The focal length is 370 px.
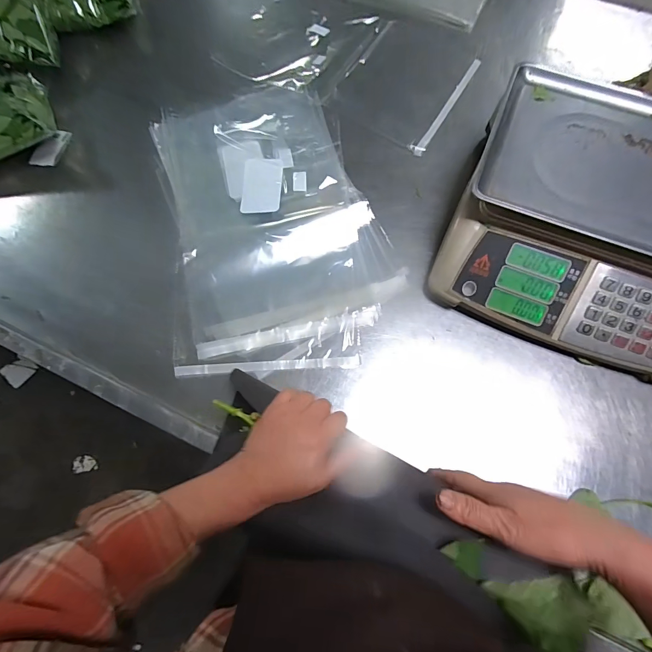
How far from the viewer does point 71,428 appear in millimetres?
1339

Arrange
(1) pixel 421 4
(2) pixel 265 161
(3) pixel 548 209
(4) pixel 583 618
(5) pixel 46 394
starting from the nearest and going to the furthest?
(4) pixel 583 618
(3) pixel 548 209
(2) pixel 265 161
(1) pixel 421 4
(5) pixel 46 394

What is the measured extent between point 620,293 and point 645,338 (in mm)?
63

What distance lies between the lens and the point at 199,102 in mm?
610

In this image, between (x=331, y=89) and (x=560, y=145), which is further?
(x=331, y=89)

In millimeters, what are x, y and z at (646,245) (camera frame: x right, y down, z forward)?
(378, -95, 431)

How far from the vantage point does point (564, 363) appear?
1.538 feet

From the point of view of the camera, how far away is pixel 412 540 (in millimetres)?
313

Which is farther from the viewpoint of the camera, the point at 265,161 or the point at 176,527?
the point at 265,161

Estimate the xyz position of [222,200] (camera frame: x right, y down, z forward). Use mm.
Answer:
(-156, -190, 553)

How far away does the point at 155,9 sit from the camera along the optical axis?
67.1 cm

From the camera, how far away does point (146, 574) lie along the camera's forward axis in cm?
27.2

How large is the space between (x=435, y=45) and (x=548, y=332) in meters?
0.554

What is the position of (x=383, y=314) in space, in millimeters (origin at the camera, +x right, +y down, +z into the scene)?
(80, -16, 508)

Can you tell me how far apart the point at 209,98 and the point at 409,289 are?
0.464 metres

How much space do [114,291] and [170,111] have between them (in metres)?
0.315

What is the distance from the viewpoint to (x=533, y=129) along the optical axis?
468 mm

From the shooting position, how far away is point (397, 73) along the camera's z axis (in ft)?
2.083

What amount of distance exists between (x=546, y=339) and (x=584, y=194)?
186 mm

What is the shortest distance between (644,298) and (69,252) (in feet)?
2.580

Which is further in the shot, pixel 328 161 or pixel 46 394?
pixel 46 394

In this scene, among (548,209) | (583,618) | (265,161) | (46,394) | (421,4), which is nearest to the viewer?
(583,618)

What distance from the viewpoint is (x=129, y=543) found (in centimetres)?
26.6
